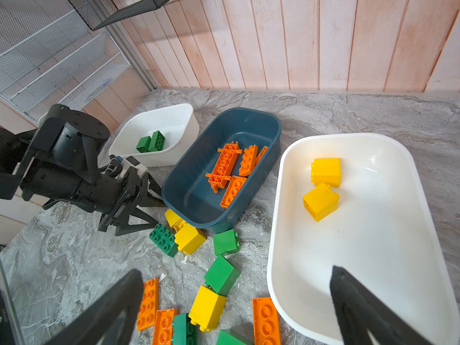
(1) Is the pixel column number of the white container seen at (377,237) lower than that of the image's centre column?
Solution: no
(2) If a robot sorting these two by position mixed up its rule and ordered them right-to-left instead of left-to-right, which comes first, the yellow brick seen at (325,167) or the yellow lego seen at (208,304)?
Solution: the yellow brick
(3) If a marble started at the white container seen at (377,237) and rolled straight toward the right edge of the photo, would it cross the photo's centre line?
Solution: no
(4) Nudge the yellow brick seen at (325,167) a little leftward in the picture: are the yellow lego seen at (208,304) and the yellow brick seen at (325,167) then closer together or further apart?
Solution: closer together
